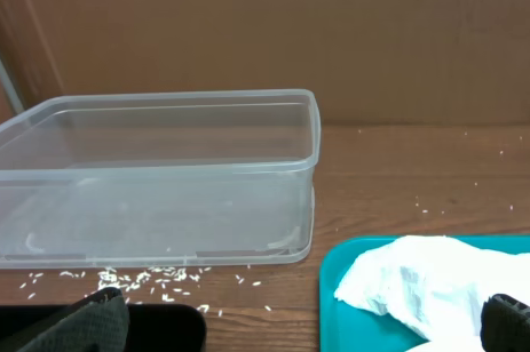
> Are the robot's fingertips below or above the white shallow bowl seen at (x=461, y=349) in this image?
Above
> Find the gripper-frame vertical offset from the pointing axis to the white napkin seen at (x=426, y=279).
109 millimeters down
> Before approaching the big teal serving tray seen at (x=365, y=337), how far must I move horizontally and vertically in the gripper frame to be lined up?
43 millimeters to the right, 150 millimeters down
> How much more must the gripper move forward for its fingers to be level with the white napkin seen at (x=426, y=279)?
134 millimeters
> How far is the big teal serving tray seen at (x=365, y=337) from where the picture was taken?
268 millimeters
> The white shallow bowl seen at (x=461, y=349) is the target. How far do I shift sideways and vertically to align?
101 millimeters to the right, 134 millimeters down
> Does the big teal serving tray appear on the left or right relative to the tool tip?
Right
